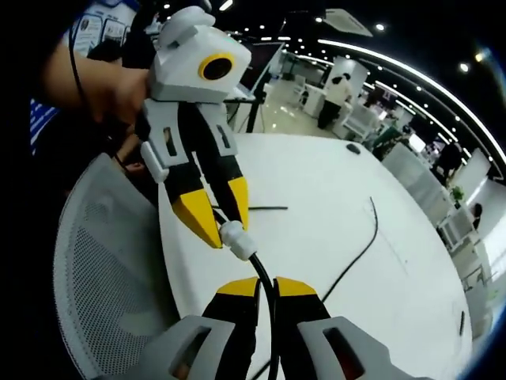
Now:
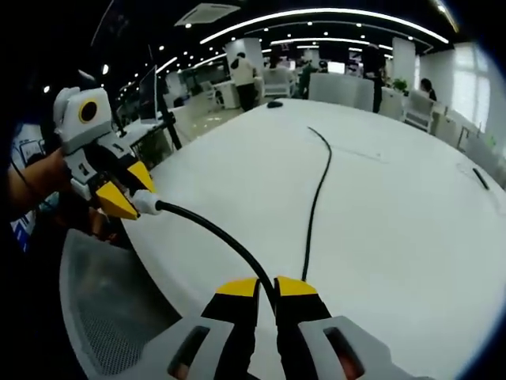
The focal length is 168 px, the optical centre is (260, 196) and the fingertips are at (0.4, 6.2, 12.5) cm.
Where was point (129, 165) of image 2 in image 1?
[230, 175]
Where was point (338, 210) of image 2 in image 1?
[352, 294]
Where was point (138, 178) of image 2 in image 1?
[237, 203]
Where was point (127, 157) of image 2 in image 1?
[231, 161]
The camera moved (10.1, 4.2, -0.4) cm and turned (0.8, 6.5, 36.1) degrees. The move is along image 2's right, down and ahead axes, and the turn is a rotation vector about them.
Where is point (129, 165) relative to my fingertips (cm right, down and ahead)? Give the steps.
Same point in image 1: (230, 175)
Lens distortion: too large to triangulate
Depth by eye ~ 13.7 cm
Right of the camera ~ -14.1 cm
Down from the camera ~ -3.4 cm
From the fingertips = (right, down, depth) - fingertips = (-14.1, -3.4, 13.7) - (0.4, 6.2, 12.5) = (-14.5, -9.6, 1.2) cm
Is that point where the fingertips would close? no
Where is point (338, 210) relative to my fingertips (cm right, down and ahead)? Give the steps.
Same point in image 1: (352, 294)
Lens distortion: too large to triangulate
Depth by eye ~ 30.9 cm
Right of the camera ~ 15.6 cm
Down from the camera ~ 2.6 cm
From the fingertips = (right, down, depth) - fingertips = (15.6, 2.6, 30.9) - (0.4, 6.2, 12.5) = (15.2, -3.6, 18.4) cm
Is that point where the fingertips would close? no
